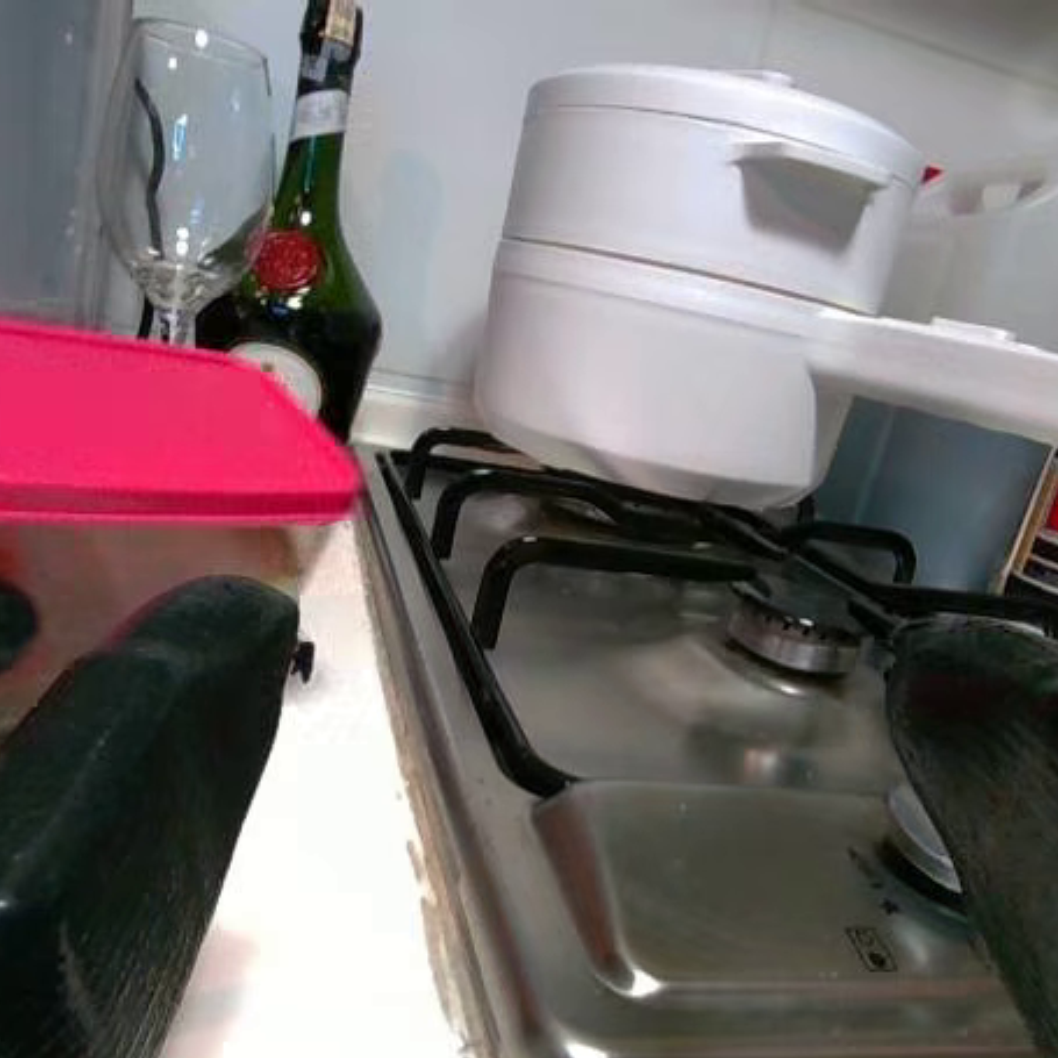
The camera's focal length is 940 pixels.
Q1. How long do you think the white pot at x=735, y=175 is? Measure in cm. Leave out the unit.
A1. 17.5

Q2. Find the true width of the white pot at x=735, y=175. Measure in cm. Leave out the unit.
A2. 7.9

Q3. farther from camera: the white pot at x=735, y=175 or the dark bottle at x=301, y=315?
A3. dark bottle

